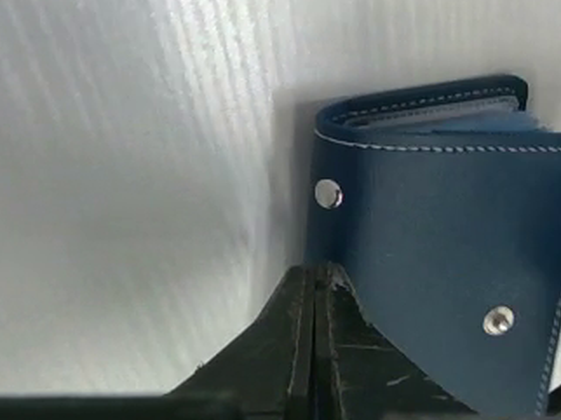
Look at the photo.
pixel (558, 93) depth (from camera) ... 0.196 meters
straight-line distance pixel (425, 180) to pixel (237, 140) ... 0.044 meters
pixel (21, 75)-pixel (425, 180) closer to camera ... pixel (21, 75)
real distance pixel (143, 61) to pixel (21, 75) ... 0.022 meters
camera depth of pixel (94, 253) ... 0.143 meters
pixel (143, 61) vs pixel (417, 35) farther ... pixel (417, 35)
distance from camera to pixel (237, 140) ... 0.149 meters
